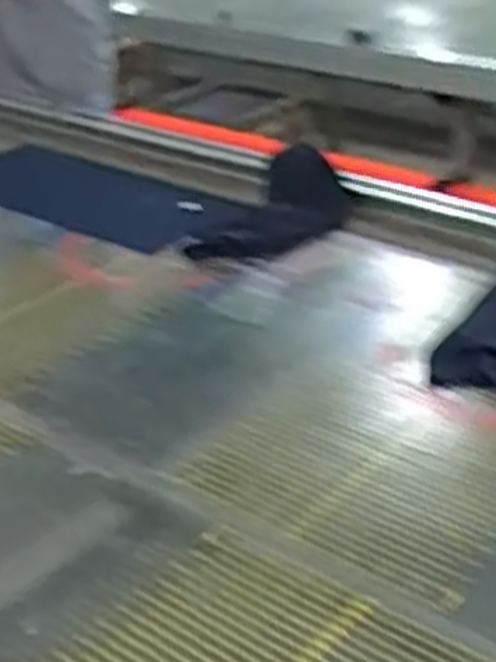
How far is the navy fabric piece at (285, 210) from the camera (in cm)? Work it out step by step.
Edges: (197, 261), (315, 147)
Physical size ~ 22.1 cm
Size in the image = sqrt((315 - 197)**2 + (261 - 147)**2) = 164 px
Focal length ~ 1060 px
Depth = focal length * physical size / size in the image = 1060 * 22.1 / 164 = 142.8 cm
